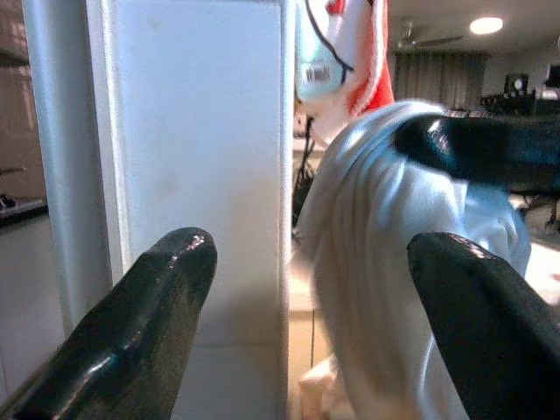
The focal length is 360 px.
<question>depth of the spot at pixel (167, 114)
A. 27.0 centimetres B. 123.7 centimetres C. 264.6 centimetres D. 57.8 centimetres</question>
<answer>A</answer>
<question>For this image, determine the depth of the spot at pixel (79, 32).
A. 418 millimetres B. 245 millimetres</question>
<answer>B</answer>
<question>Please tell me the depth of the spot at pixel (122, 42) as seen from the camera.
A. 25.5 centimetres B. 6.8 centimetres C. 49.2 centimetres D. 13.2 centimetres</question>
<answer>A</answer>
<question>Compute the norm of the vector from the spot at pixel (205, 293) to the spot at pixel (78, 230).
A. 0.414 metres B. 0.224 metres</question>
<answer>B</answer>
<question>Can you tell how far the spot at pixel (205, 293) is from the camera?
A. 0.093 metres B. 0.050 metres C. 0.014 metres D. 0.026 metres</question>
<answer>A</answer>
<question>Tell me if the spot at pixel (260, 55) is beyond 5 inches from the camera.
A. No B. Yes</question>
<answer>B</answer>
